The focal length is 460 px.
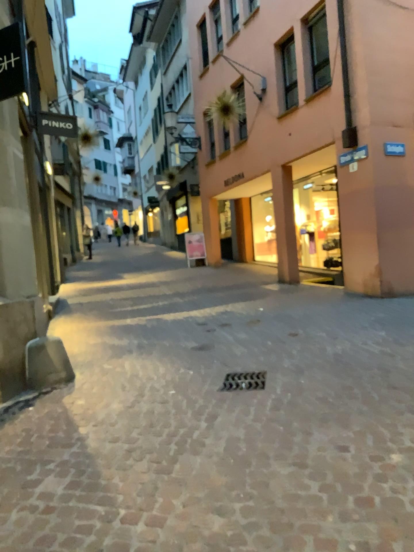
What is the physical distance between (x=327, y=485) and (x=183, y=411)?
1.31 m

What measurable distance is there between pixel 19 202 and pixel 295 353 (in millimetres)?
3027

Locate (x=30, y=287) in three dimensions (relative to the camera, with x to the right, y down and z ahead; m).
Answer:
(-1.66, 0.16, 4.37)

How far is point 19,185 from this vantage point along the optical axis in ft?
14.3

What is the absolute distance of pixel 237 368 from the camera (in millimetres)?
4273

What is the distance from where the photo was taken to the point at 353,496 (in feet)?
6.98

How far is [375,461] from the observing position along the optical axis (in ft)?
7.89

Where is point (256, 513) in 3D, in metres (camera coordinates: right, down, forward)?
(0.23, 1.09, 2.07)

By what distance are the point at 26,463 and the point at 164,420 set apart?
0.90 metres

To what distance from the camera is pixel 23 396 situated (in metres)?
3.76

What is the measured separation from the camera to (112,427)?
10.3 ft

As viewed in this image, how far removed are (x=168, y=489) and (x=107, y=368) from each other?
2232 millimetres

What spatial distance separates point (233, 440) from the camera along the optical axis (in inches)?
111

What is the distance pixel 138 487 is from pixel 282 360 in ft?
7.66

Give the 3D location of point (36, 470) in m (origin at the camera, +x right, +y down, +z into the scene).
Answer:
(-0.96, 1.14, 2.63)

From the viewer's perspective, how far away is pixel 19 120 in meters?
4.32

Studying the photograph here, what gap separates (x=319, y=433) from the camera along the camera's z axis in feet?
9.16
